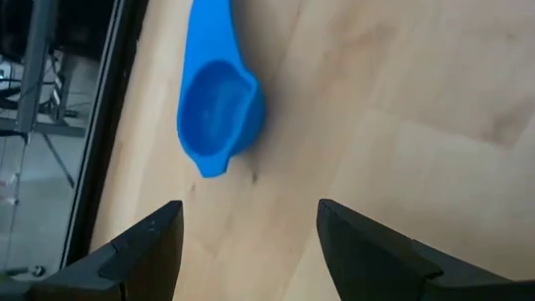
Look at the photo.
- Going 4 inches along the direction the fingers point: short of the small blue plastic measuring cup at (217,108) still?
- No
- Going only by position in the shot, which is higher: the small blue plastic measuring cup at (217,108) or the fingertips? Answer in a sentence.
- In the shot, the small blue plastic measuring cup at (217,108) appears higher than the fingertips.
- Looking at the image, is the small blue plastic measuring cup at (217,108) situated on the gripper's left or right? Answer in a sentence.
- The small blue plastic measuring cup at (217,108) lies to the gripper's left.
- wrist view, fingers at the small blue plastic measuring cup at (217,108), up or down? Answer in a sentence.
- As shown by the wrist cam, the gripper reaches the small blue plastic measuring cup at (217,108) in aim by moving up.
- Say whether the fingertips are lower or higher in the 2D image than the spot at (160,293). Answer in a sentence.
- In the 2D image, the fingertips appear higher than the spot at (160,293).
